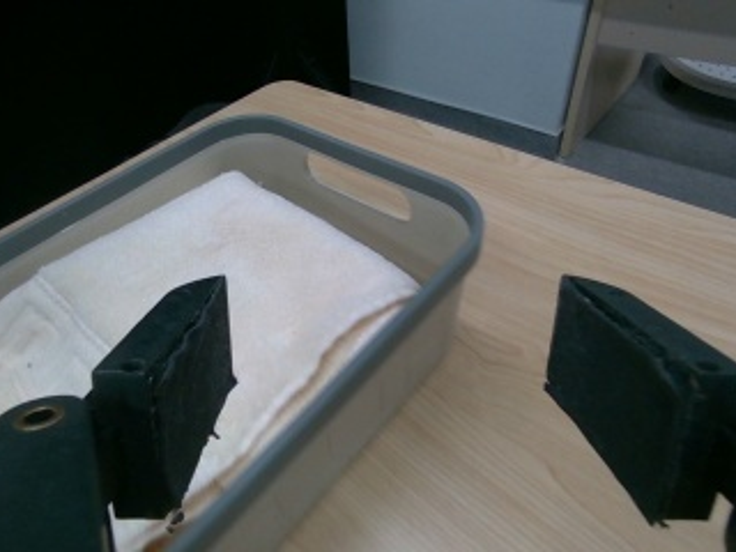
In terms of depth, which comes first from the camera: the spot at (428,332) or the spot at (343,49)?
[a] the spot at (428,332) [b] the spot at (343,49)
[a] the spot at (428,332)
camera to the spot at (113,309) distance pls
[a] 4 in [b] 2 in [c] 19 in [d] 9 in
[d] 9 in
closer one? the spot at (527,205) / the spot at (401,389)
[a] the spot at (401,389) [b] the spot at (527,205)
[a] the spot at (401,389)
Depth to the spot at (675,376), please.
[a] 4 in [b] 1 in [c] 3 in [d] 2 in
[c] 3 in
